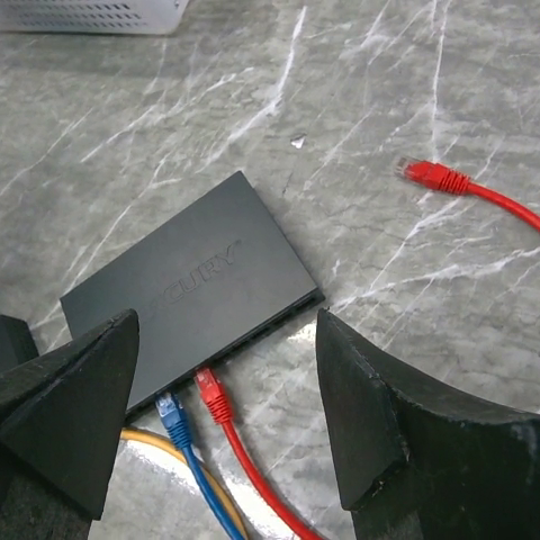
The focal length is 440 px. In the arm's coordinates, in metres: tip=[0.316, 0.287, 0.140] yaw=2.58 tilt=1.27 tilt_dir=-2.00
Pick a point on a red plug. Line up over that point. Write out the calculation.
Red plug: at (438, 177)
Going straight down, the gripper lands at: (315, 373)
Gap right in the picture ≈ 0.081 m
Gap up in the picture ≈ 0.108 m
Picture right, in the arm's axes = (cos(yaw), sin(yaw)) = (cos(2.58), sin(2.58)) = (-0.846, 0.533)
Picture up, in the arm's axes = (-sin(yaw), cos(yaw)) = (-0.533, -0.846)
Move = gap right · picture right + gap up · picture up = 0.081 · (-0.846, 0.533) + 0.108 · (-0.533, -0.846) = (-0.126, -0.048) m
Target = tip + move = (0.316, 0.287) + (-0.126, -0.048) = (0.190, 0.239) m
Distance to move = √((-0.126)² + (-0.048)²) = 0.135 m
Lined up before moving (within 0.02 m)? 0.135 ≥ 0.02, so no
